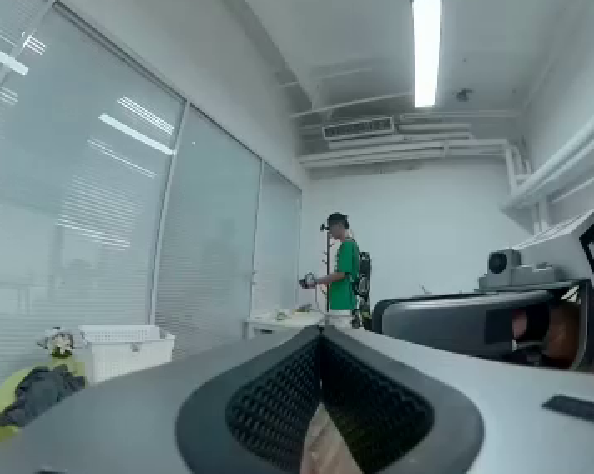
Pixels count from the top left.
What depth would a depth sensor at the camera report for the white basket seen at column 127, row 349 (meters)?

0.86

The surface at column 269, row 29 is how far from the white basket seen at column 127, row 349 (meters)?

2.53

which one is more distant the surface at column 431, row 257 or the surface at column 244, row 167

surface at column 431, row 257

Along the viewing direction, how far away is the surface at column 529, row 107 (meters)?

2.08

Report the depth value at the surface at column 292, row 107. Use meters.

3.14

Distance from the surface at column 431, row 257 to the surface at column 244, row 167 (meters)?

2.47

